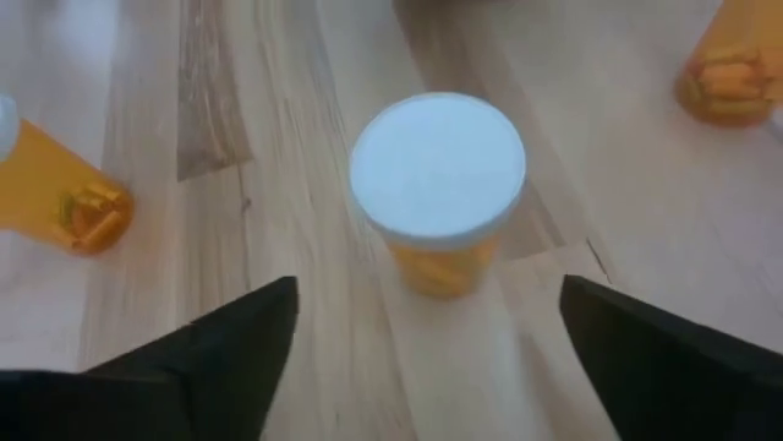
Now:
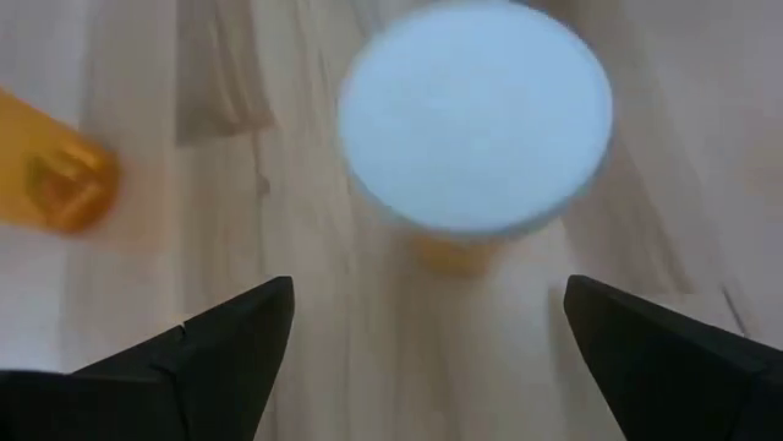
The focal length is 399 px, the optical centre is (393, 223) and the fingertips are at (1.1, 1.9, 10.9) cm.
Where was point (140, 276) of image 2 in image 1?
[148, 286]
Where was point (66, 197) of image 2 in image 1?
[92, 224]
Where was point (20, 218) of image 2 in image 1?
[53, 242]
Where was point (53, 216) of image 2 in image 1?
[79, 238]
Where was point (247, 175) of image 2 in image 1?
[234, 197]
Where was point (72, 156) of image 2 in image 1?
[95, 192]
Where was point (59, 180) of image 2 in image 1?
[87, 210]
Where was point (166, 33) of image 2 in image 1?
[169, 100]
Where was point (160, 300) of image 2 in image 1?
[164, 308]
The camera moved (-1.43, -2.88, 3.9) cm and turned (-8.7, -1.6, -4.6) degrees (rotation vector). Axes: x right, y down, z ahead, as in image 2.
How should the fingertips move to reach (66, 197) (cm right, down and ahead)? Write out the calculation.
Same point in image 1: (92, 224)
Lens distortion: small
With the camera's turn undone = (92, 224) rotated by (8.7, 1.6, 4.6) degrees = (108, 140)
Parallax in y = 140 − 197 = -57 px
Pixels from centre = 140 − 223 = -83 px
Depth = (focal length × move down − pixels from centre × move ahead) / parallax = (399 × (-2.88) − (-83) × 3.9) / (-57) = (-1149.12 − (-323.7)) / (-57) = -825.42 / (-57) = 14.5 cm
Right of the camera ≈ -12.1 cm
Down from the camera ≈ -1.0 cm
From the fingertips = (right, down, depth) − fingertips = (-12.1, -1.0, 14.5) − (1.1, 1.9, 10.9) = (-13.2, -2.9, 3.6) cm
Between the fingers? no
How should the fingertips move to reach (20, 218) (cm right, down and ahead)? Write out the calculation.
Same point in image 1: (53, 242)
Lens distortion: small
With the camera's turn undone = (53, 242) rotated by (8.7, 1.6, 4.6) degrees = (71, 155)
Parallax in y = 155 − 218 = -63 px
Pixels from centre = 155 − 223 = -68 px
Depth = (focal length × move down − pixels from centre × move ahead) / parallax = (399 × (-2.88) − (-68) × 3.9) / (-63) = (-1149.12 − (-265.2)) / (-63) = -883.92 / (-63) = 14.0 cm
Right of the camera ≈ -13.3 cm
Down from the camera ≈ -0.2 cm
From the fingertips = (right, down, depth) − fingertips = (-13.3, -0.2, 14.0) − (1.1, 1.9, 10.9) = (-14.4, -2.1, 3.1) cm
Between the fingers? no
